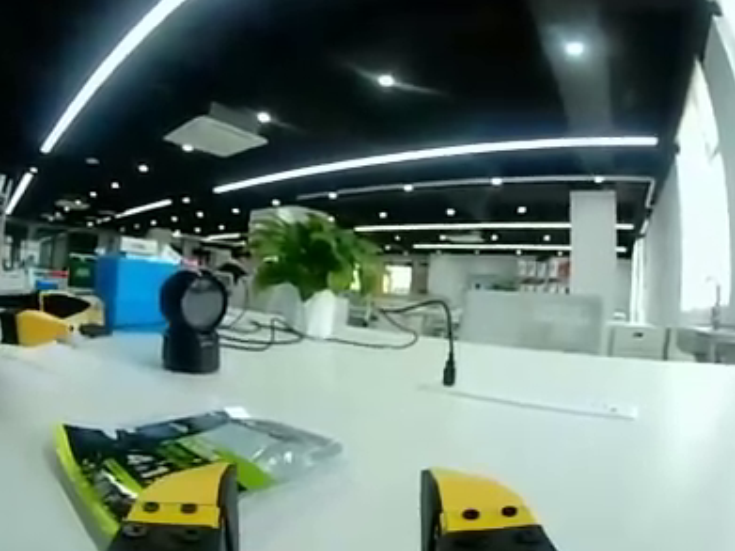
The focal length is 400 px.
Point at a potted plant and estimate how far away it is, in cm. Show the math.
Location: (312, 256)
Edges: (262, 220), (341, 293)
Size in pixels = √((341 − 262)² + (293 − 220)²) = 108 px
Actual size ≈ 27.1 cm
Distance from the camera = focal length × actual size ÷ size in pixels = 400 × 27.1 ÷ 108 = 100.4 cm
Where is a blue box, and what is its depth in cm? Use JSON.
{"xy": [128, 284], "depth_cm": 71.7}
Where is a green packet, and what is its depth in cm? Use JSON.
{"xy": [108, 465], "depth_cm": 17.4}
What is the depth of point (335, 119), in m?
3.970
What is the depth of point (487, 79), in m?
2.976
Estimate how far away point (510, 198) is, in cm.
496.9
